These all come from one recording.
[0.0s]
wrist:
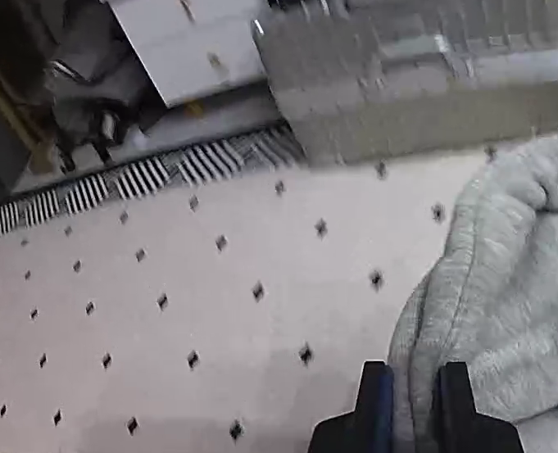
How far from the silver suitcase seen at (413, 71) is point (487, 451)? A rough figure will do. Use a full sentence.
From point (487, 451) to the silver suitcase seen at (413, 71) it is 731 millimetres.
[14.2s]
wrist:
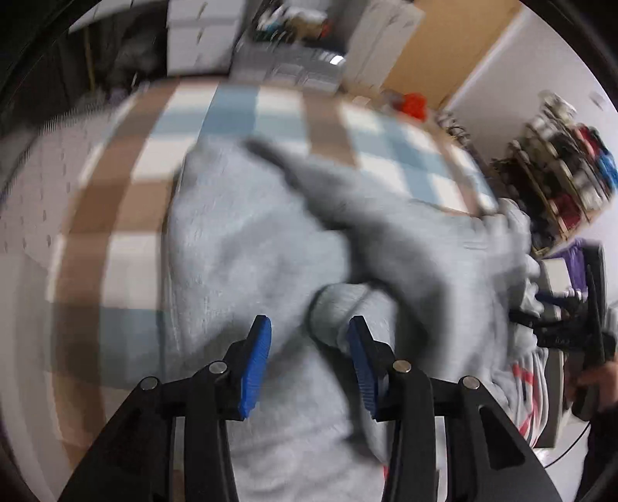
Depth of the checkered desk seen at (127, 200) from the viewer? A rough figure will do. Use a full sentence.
The checkered desk seen at (127, 200) is at a depth of 145 millimetres.
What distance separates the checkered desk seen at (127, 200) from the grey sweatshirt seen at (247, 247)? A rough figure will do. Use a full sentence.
Going straight from the checkered desk seen at (127, 200) to the grey sweatshirt seen at (247, 247) covers 113 millimetres.
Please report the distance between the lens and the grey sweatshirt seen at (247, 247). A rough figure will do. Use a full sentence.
Looking through the camera, the grey sweatshirt seen at (247, 247) is about 149 millimetres away.
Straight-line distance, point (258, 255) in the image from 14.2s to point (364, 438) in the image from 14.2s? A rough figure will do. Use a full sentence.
The vector from point (258, 255) in the image from 14.2s to point (364, 438) in the image from 14.2s has a length of 142 millimetres.
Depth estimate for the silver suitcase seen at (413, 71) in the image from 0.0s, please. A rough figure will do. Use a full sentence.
The silver suitcase seen at (413, 71) in the image from 0.0s lies at roughly 732 millimetres from the camera.
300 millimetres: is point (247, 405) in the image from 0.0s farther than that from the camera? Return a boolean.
true
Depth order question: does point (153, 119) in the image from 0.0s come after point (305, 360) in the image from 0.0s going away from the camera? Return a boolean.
true
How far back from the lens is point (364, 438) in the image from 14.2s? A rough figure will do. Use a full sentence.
Point (364, 438) in the image from 14.2s sits 124 millimetres from the camera.
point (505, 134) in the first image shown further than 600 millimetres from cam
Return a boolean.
true
